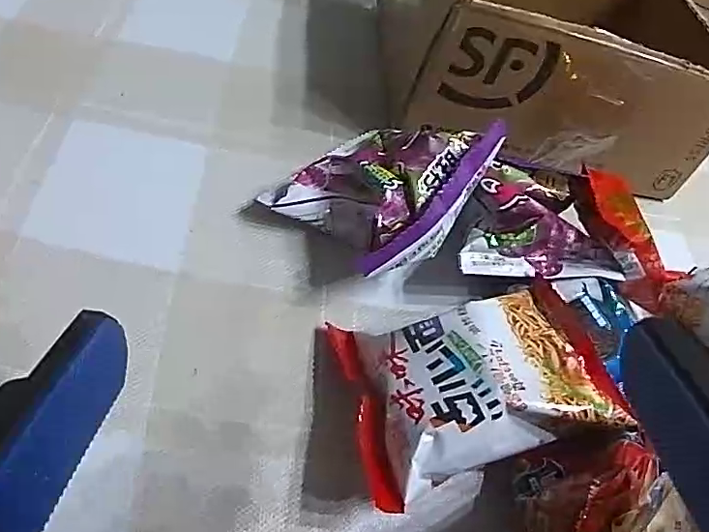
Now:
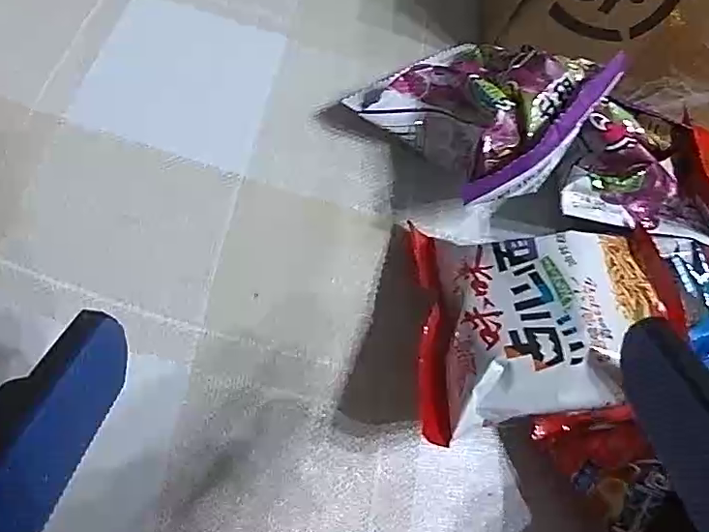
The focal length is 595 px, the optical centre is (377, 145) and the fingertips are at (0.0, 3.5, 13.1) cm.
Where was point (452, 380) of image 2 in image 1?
[392, 457]
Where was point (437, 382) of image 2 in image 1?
[381, 461]
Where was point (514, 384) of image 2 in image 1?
[446, 448]
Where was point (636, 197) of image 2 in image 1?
[535, 248]
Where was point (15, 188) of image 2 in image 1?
out of view
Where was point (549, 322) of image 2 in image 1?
[465, 388]
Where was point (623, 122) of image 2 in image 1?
[517, 181]
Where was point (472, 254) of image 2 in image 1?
[387, 342]
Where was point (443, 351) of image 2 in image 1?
[380, 434]
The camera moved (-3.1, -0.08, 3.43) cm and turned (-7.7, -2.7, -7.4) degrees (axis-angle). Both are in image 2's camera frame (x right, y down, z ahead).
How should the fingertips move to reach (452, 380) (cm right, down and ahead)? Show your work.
Match in image 1: (392, 457)
Lens distortion: too large to triangulate
Estimated depth ≈ 18.6 cm
Right of the camera ≈ 2.5 cm
Down from the camera ≈ 7.9 cm
Offset = (right, down, depth) - fingertips = (2.5, 7.9, 18.6) - (0.0, 3.5, 13.1) = (2.5, 4.4, 5.5) cm
Would closing now pinch that exact spot? no
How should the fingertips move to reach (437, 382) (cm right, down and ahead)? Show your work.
Match in image 1: (381, 461)
Lens distortion: too large to triangulate
Estimated depth ≈ 19.1 cm
Right of the camera ≈ 2.0 cm
Down from the camera ≈ 8.1 cm
Offset = (right, down, depth) - fingertips = (2.0, 8.1, 19.1) - (0.0, 3.5, 13.1) = (2.0, 4.6, 6.0) cm
Would closing now pinch that exact spot? no
